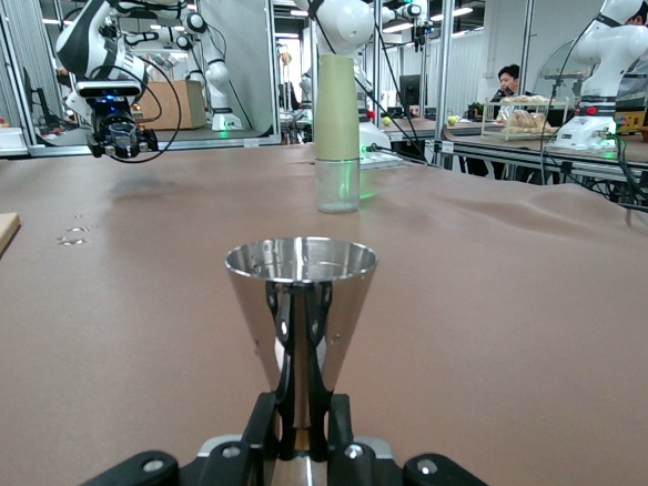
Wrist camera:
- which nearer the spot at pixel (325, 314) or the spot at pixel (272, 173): the spot at pixel (325, 314)
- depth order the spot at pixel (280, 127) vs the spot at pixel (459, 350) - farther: the spot at pixel (280, 127)
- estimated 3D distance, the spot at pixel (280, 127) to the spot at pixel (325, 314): 251.0 cm
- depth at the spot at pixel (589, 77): 137.3 cm
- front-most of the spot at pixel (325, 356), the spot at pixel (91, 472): the spot at pixel (325, 356)
